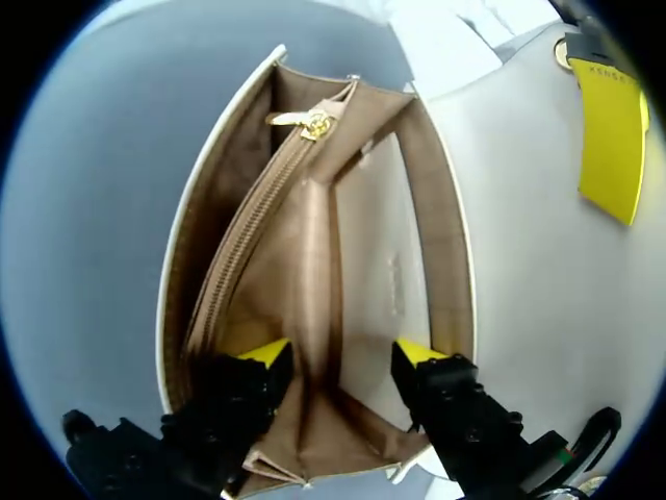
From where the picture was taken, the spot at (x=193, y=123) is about 13.2 cm away.
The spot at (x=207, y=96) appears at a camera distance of 13.6 cm.
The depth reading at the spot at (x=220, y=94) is 14.2 cm.
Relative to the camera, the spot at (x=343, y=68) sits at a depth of 21.2 cm.
